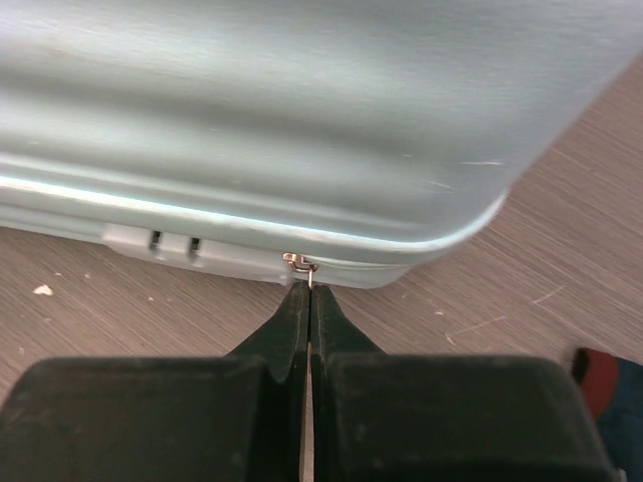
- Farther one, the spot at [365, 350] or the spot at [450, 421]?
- The spot at [365, 350].
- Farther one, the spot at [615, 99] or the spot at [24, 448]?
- The spot at [615, 99].
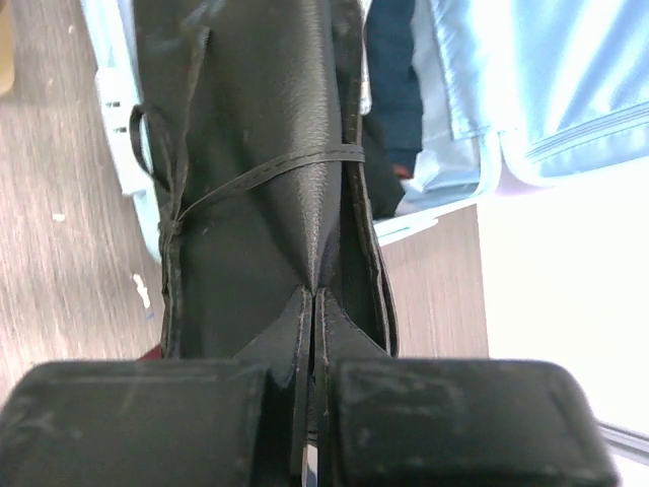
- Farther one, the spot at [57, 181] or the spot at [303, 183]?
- The spot at [57, 181].
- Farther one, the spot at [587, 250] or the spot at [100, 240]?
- The spot at [587, 250].
